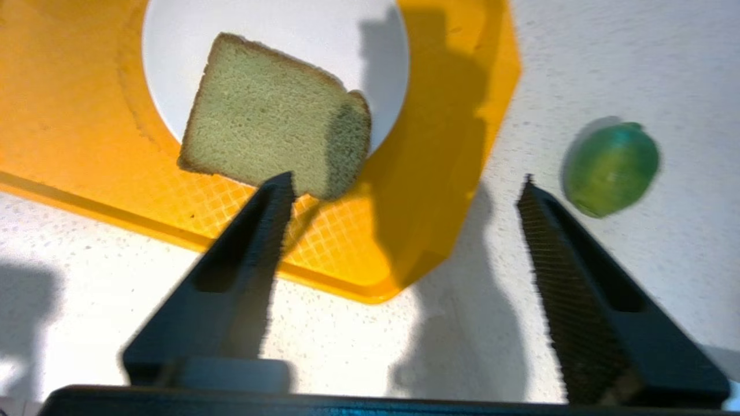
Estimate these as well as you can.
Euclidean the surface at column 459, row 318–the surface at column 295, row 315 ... 16 cm
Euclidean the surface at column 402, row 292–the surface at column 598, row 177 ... 20 cm
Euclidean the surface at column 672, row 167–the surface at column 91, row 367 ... 58 cm
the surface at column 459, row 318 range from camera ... 36 cm
